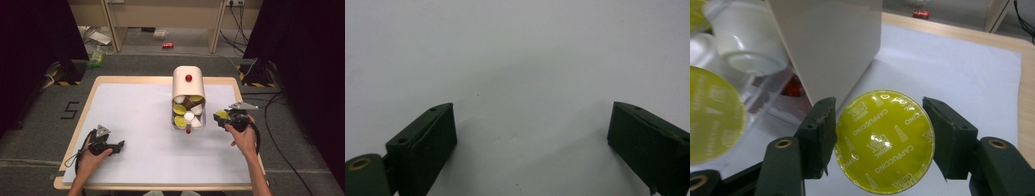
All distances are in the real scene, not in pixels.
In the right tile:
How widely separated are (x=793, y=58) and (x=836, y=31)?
0.05 m

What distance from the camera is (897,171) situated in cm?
7.9

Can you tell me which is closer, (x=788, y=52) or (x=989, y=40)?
(x=788, y=52)

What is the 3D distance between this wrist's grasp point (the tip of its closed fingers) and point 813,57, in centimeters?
6.6

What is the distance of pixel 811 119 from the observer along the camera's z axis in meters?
0.08

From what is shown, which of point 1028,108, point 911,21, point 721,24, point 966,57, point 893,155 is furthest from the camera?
point 911,21

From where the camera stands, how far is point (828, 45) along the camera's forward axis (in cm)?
15.1

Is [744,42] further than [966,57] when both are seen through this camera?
No

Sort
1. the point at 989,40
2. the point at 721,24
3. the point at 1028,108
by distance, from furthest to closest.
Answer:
1. the point at 989,40
2. the point at 1028,108
3. the point at 721,24

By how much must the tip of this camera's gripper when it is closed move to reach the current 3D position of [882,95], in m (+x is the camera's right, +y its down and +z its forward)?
(0.001, -0.007, -0.025)

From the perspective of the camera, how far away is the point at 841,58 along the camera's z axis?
178 mm

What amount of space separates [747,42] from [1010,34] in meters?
1.84

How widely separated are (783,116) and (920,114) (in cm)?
17.0

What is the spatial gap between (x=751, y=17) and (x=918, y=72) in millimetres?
227

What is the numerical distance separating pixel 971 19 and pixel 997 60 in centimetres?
154.8

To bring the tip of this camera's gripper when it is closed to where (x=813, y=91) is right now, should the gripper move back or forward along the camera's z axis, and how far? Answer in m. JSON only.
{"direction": "forward", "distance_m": 0.040}

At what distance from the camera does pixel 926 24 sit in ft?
1.19

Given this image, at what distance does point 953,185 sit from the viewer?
0.17 m

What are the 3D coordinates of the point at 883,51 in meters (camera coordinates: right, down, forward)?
(0.036, -0.078, 0.301)

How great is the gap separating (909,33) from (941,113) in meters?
0.28

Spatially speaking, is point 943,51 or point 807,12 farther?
point 943,51

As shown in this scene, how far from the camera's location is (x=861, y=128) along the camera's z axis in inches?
3.36

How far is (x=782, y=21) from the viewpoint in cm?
10.2

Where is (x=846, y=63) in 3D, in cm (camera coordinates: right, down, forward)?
(-1.7, -3.7, 19.2)

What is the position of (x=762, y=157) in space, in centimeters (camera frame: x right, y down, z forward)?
(-11.3, 6.8, 19.9)

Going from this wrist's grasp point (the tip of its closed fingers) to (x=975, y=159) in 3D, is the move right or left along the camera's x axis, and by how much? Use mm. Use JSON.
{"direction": "right", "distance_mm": 35}

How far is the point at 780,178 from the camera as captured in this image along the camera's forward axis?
0.05 meters
